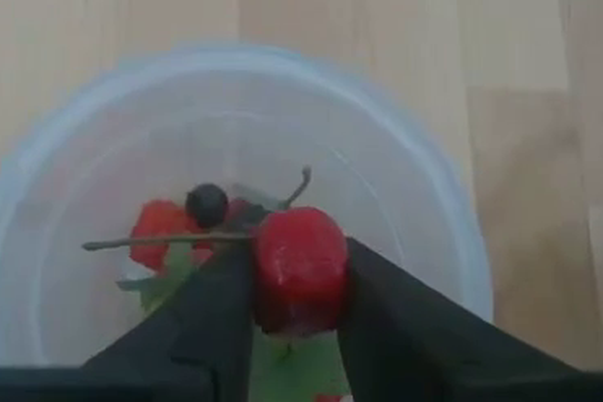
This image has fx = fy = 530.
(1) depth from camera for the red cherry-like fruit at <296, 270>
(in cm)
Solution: I'd estimate 8.5 cm.
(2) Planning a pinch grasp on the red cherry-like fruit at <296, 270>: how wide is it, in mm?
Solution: Around 15 mm across.
